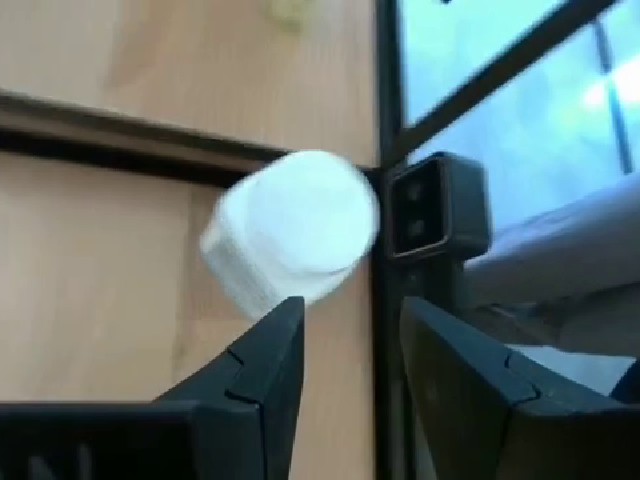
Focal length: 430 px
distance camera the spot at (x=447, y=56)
~138.6 cm
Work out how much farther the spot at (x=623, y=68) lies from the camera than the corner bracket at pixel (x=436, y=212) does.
~163.7 cm
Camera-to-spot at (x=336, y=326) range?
~22.4 cm
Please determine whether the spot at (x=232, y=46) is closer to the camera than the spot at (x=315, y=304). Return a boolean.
True
